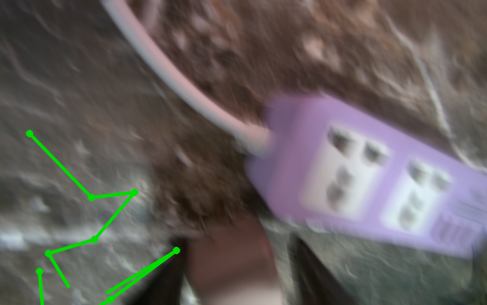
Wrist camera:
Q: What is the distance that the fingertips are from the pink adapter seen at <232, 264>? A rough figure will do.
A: 20 mm.
